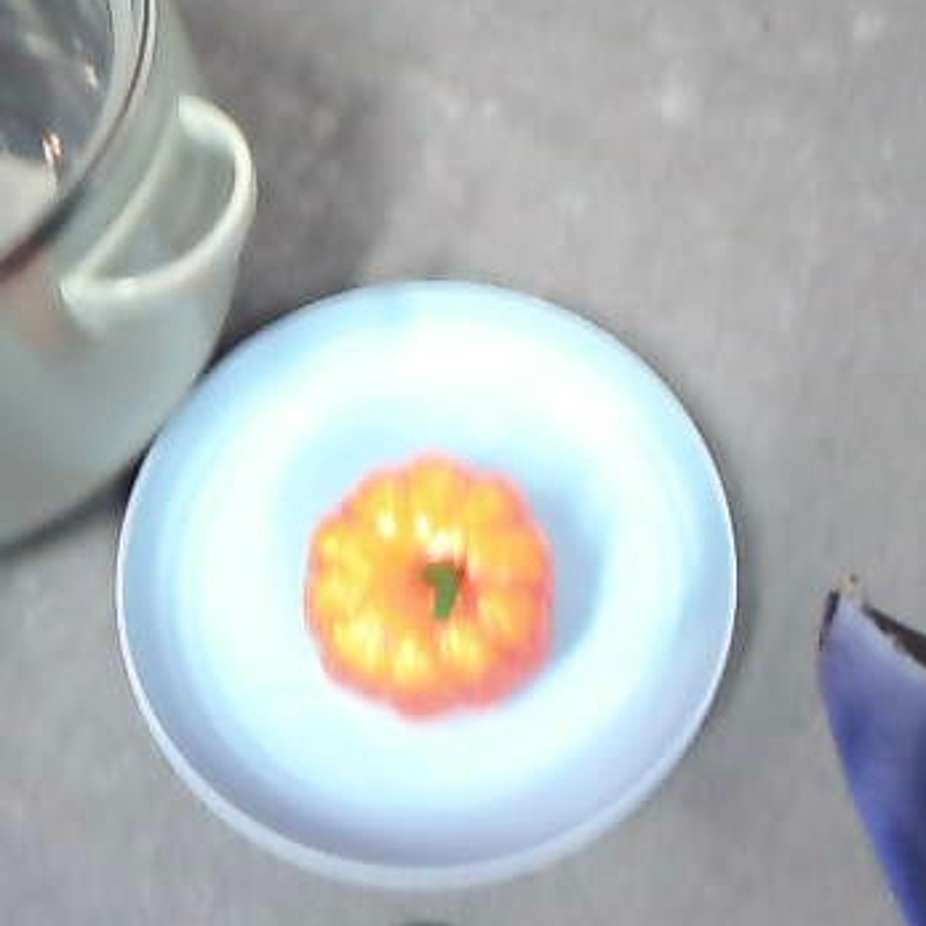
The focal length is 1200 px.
What's the horizontal offset of the pumpkin at (430, 580) from the tool tip in this view? In metres, please. Number only. Count right as positive.

0.008

how far forward must the claw go to be level with the pumpkin at (430, 580)
In metres, please. Number only.

0.189

